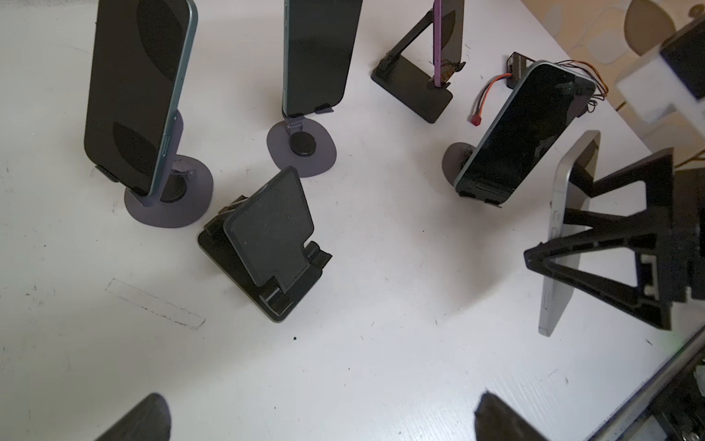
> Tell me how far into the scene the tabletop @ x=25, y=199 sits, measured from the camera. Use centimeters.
26 centimeters
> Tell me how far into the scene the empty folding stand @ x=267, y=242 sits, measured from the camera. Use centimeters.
23 centimeters
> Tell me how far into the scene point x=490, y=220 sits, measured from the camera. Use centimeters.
42 centimeters
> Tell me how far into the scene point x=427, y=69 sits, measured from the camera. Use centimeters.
51 centimeters
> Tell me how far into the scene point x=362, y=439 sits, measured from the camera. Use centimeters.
27 centimeters
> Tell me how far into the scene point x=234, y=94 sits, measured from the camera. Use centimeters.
38 centimeters
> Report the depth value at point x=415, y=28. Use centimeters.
42 centimeters
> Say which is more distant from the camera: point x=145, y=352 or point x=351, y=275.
Point x=351, y=275
